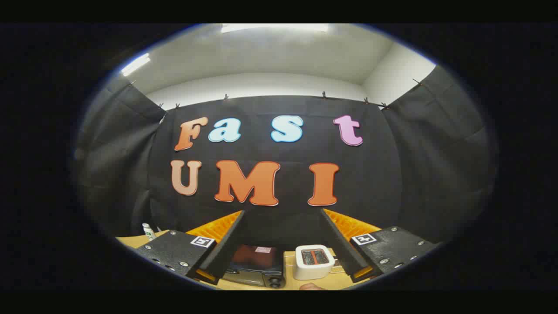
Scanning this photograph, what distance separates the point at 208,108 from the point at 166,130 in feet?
1.397

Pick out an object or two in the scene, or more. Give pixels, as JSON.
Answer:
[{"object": "small white bottle", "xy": [149, 231]}, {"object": "wooden worktop", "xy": [131, 241]}, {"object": "white pop-up toaster", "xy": [314, 262]}, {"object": "toaster oven", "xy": [254, 266]}]

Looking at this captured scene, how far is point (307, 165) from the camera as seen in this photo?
30.71 inches

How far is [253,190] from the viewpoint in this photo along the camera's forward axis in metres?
0.742

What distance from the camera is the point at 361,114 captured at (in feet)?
2.930

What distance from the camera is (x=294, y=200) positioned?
729 mm

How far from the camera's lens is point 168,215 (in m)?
0.707

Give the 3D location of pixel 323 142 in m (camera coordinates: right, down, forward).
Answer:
(0.240, -0.136, 0.817)

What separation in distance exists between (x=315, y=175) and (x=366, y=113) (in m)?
0.693

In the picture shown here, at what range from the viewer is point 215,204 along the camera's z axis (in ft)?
2.378

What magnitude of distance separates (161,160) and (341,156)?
1.263 meters

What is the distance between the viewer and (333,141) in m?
0.821

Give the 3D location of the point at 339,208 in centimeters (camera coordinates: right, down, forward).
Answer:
(31.7, 29.5, 72.0)

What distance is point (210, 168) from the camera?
2.543ft

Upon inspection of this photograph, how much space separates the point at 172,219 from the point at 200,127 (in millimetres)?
783
